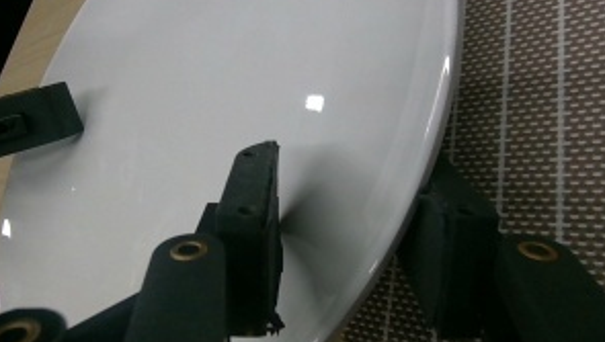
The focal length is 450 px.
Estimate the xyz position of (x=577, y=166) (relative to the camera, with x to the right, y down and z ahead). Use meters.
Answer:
(0.061, -0.001, 0.100)

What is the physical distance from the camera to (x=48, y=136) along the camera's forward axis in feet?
0.608

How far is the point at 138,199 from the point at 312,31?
94 millimetres

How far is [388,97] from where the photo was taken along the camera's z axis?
98mm

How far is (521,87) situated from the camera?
11.3 centimetres

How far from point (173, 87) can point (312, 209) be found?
0.106 meters

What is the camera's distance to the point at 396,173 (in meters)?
0.089

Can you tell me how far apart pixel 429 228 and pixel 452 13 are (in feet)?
0.127

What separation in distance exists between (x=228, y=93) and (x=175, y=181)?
0.038 metres

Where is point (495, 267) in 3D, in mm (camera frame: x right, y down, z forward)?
(30, 15, 71)

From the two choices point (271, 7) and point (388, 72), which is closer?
point (388, 72)

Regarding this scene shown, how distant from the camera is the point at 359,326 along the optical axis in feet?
0.397

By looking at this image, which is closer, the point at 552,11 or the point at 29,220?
the point at 552,11

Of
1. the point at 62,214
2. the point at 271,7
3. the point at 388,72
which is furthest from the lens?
the point at 62,214

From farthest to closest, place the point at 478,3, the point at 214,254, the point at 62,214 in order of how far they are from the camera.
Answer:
the point at 62,214
the point at 478,3
the point at 214,254

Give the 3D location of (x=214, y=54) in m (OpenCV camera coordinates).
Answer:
(-0.035, -0.047, 0.175)

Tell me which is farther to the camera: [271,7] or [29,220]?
[29,220]

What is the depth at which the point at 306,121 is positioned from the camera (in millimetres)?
125

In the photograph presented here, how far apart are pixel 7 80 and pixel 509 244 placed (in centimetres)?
52.7

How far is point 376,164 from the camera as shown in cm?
9.5

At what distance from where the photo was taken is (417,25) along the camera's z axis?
94 millimetres

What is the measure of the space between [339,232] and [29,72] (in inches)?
16.91

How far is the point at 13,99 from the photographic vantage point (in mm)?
178
